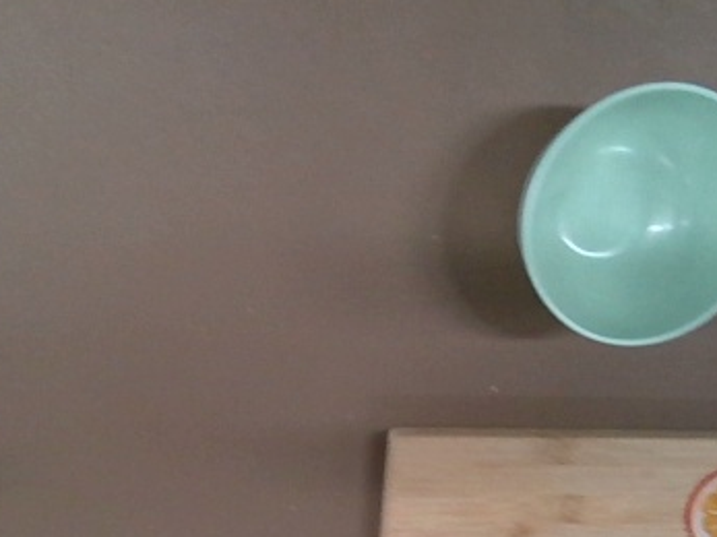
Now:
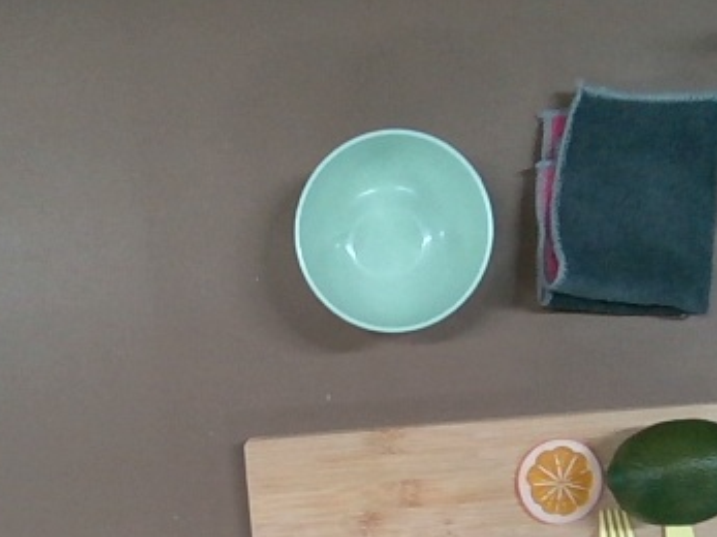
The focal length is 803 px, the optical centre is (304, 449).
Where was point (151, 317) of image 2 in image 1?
[296, 270]
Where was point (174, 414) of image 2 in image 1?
[308, 390]
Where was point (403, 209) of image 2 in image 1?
[644, 180]
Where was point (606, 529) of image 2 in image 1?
out of view
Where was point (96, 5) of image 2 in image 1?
out of view
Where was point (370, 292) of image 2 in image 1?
[580, 276]
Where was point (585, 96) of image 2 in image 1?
out of view
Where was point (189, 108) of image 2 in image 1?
out of view
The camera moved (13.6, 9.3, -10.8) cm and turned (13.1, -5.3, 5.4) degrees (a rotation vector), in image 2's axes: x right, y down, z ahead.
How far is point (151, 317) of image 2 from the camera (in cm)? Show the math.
Match in image 1: (296, 270)
Lens distortion: small
With the camera's turn undone = (296, 270) rotated by (-13.1, 5.3, -5.4) degrees = (362, 454)
Parallax in x = 362 − 151 = 211 px
Pixels from centre = 362 − 304 = 58 px
Depth = (focal length × move right − pixels from centre × move ahead) ÷ parallax = (803 × 13.6 − 58 × (-10.8)) ÷ 211 = (10920.8 − (-626.4)) ÷ 211 = 11547.2 ÷ 211 = 54.7 cm
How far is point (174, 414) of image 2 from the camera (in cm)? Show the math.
Match in image 1: (308, 390)
Lens distortion: small
With the camera's turn undone = (308, 390) rotated by (-13.1, 5.3, -5.4) degrees = (386, 571)
Parallax in x = 386 − 174 = 212 px
Pixels from centre = 386 − 304 = 82 px
Depth = (focal length × move right − pixels from centre × move ahead) ÷ parallax = (803 × 13.6 − 82 × (-10.8)) ÷ 212 = (10920.8 − (-885.6)) ÷ 212 = 11806.4 ÷ 212 = 55.7 cm
